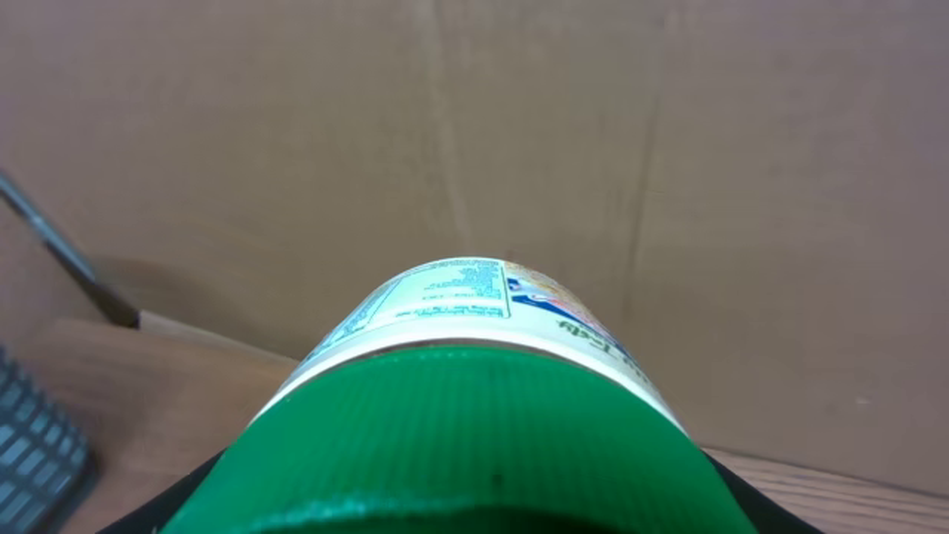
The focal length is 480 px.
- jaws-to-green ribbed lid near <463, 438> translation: left: 0.0 in / up: 1.1 in / back: 1.1 in
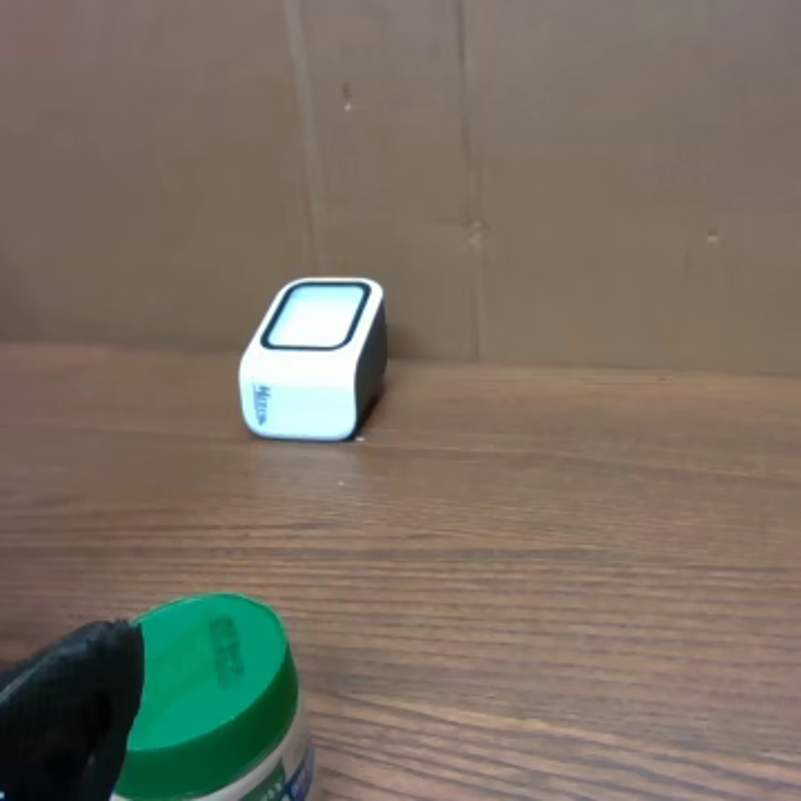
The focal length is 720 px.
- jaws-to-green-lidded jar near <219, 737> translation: left: 3.1 in / down: 4.3 in / forward: 3.1 in
